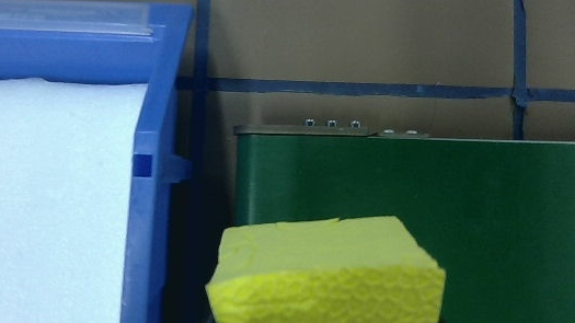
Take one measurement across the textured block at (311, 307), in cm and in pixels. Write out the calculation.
Real span ≈ 5.6 cm
Edges: (210, 307), (441, 307)
Span in the image = 441 - 210 = 231 px
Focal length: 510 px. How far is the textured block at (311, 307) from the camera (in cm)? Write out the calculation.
Depth = focal length * real span / span in the image = 510 * 5.6 / 231 = 12.4 cm
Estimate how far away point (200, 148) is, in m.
0.366
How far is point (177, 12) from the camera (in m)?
0.322
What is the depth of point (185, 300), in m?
0.357
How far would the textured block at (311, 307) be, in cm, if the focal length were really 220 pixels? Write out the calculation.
Depth = focal length * real span / span in the image = 220 * 5.6 / 231 = 5.3 cm
